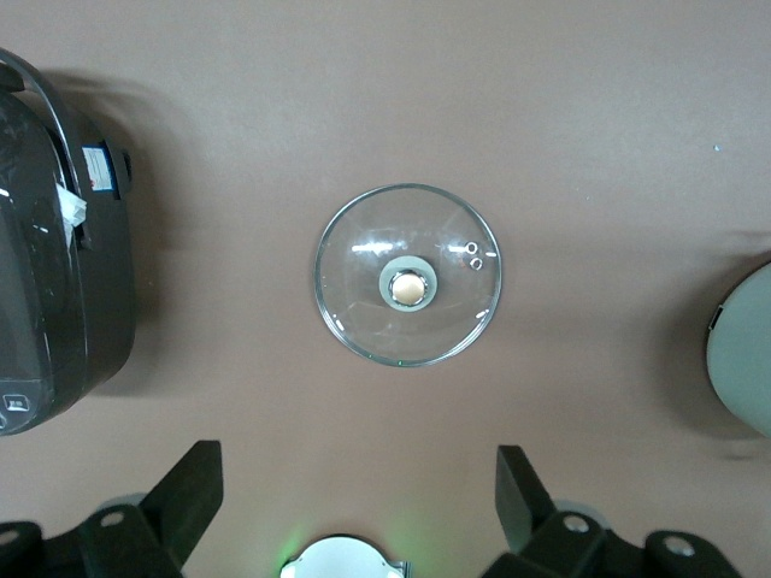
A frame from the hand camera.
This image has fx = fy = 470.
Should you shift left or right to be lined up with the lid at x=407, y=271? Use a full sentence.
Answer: The side of the gripper that the lid at x=407, y=271 is on is the right.
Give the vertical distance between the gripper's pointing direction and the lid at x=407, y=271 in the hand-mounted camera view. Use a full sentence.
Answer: Aligning the fingers with the lid at x=407, y=271, as seen in the wrist camera, takes a vertical move of 5.5 centimeters up.
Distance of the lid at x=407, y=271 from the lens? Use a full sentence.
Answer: In this image, the depth of the lid at x=407, y=271 is roughly 55.5 centimeters.
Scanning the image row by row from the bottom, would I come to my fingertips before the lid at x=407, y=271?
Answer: Yes.
